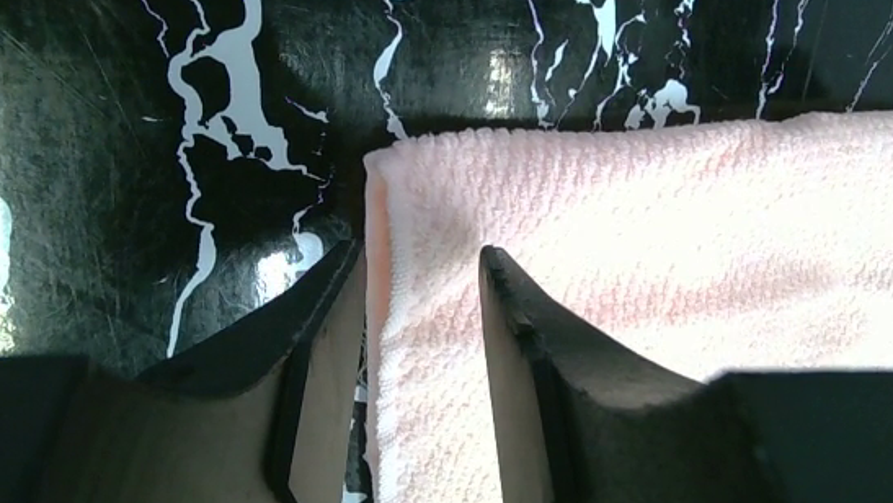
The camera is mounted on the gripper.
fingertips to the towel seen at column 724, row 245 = 11.9 centimeters
